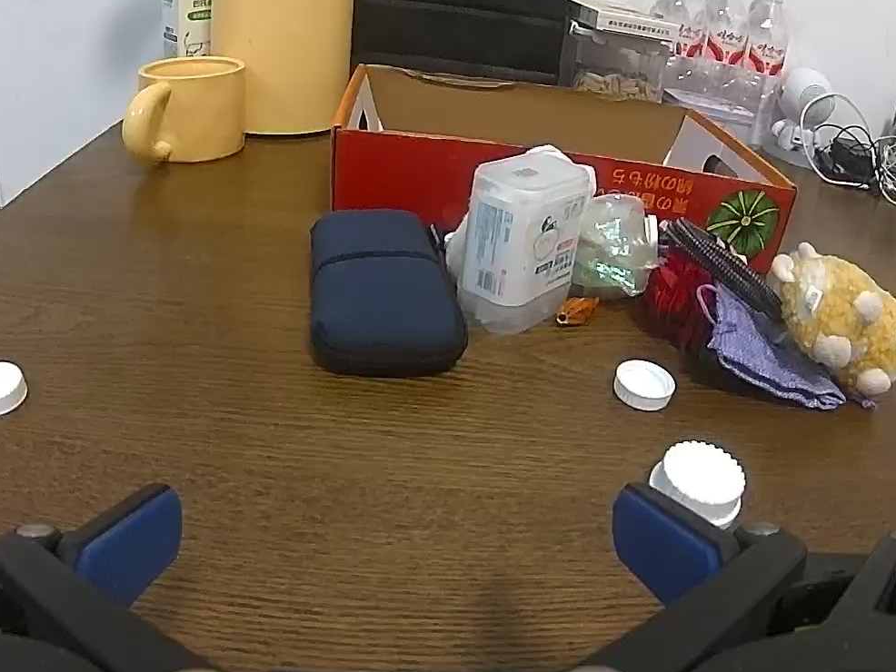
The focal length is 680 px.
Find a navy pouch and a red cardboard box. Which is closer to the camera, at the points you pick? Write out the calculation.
Navy pouch: pixel (384, 308), depth ≈ 32.0 cm
Red cardboard box: pixel (410, 135), depth ≈ 40.8 cm
Comparison: 32.0 < 40.8
Closer to the camera: navy pouch
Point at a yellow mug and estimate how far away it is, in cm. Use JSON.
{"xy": [187, 111], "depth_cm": 52.4}
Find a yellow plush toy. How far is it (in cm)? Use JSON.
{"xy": [839, 316], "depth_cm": 28.7}
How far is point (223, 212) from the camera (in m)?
0.46
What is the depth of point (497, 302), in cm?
34.5
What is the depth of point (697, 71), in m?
0.75
